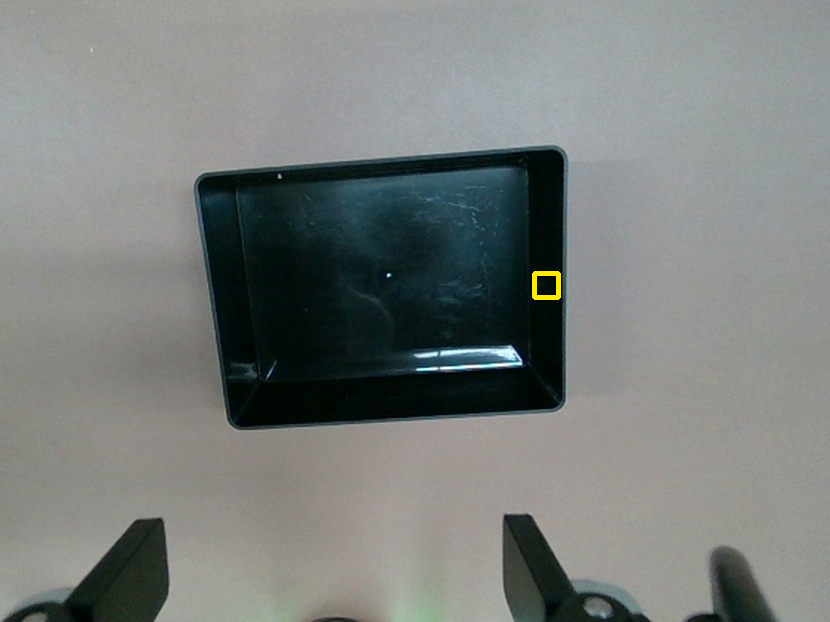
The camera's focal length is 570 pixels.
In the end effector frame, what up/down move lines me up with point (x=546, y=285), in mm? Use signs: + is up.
+44

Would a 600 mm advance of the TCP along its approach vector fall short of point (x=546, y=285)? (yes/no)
no

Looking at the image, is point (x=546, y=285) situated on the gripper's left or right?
right

